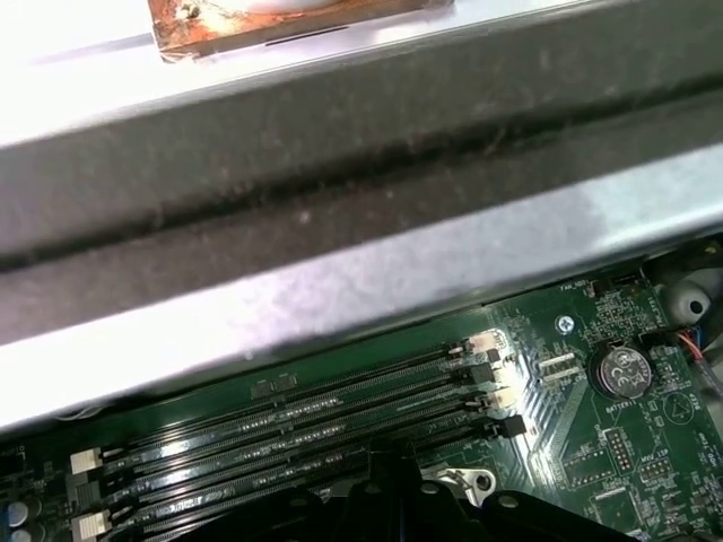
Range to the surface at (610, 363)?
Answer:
About 6.8 in
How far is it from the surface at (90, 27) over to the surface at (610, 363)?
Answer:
About 11.6 in
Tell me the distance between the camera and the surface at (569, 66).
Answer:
About 1.3 in
